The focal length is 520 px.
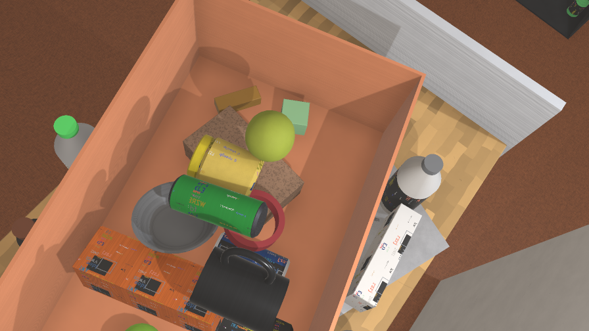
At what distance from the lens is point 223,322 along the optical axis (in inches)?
29.76

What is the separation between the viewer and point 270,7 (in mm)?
1078

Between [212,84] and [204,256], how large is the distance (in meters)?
0.332

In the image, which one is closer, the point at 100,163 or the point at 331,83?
the point at 100,163

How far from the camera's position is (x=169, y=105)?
961 millimetres

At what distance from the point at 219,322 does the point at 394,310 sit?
1.044 feet

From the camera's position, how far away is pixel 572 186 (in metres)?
2.047

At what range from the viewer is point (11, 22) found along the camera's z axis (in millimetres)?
2015

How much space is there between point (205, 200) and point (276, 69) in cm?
33.8

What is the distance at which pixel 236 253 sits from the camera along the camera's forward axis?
0.634 meters

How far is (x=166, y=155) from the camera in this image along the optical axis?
93.4 centimetres

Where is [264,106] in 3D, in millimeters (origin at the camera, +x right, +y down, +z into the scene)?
(-57, -113, 992)

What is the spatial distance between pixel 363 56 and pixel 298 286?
1.299 ft

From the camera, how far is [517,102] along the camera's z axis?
921 millimetres

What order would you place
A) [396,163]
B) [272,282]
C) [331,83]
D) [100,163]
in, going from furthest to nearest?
1. [396,163]
2. [331,83]
3. [100,163]
4. [272,282]

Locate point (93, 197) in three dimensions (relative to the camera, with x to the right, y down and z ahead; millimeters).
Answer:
(-307, 49, 791)

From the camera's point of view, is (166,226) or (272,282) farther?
(166,226)

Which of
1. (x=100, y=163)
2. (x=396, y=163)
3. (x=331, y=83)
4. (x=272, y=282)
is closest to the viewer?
(x=272, y=282)

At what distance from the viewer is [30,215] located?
0.872 m

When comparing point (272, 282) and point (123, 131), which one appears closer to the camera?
point (272, 282)

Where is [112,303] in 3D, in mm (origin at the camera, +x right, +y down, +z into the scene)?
(-294, 223, 836)

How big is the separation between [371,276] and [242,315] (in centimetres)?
24.2

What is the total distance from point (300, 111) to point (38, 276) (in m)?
0.501
